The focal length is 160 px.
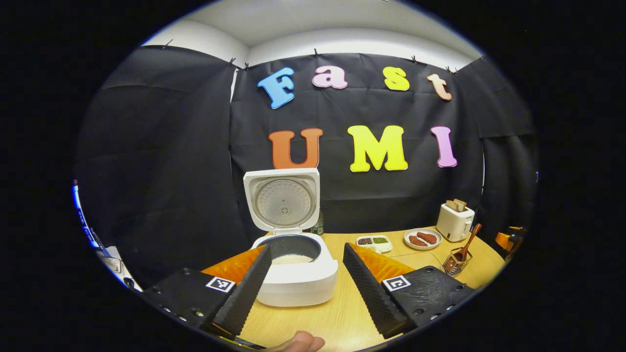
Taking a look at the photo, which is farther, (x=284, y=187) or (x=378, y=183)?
(x=378, y=183)

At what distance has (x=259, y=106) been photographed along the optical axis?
83.5cm

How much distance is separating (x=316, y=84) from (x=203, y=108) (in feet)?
2.232

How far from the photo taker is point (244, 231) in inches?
35.10

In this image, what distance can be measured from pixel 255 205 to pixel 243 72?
1090 millimetres

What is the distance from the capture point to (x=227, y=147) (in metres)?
0.812

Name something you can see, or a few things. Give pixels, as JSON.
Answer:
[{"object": "light wooden bench", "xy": [337, 313]}]

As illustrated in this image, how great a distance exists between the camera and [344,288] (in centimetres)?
34.3

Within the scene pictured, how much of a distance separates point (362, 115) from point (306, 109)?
318 millimetres

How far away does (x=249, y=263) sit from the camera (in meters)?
0.099

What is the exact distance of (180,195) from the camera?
1.807ft

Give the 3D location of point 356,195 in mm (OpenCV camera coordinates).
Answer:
(236, 103, 805)

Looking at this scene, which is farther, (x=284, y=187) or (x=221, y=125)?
(x=221, y=125)

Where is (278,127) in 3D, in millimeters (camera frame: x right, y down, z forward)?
(-198, -333, 838)

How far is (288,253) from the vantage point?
18.03 inches

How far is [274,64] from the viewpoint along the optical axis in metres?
0.794

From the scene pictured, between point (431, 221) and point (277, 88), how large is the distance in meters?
1.329

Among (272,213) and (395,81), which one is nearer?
(272,213)
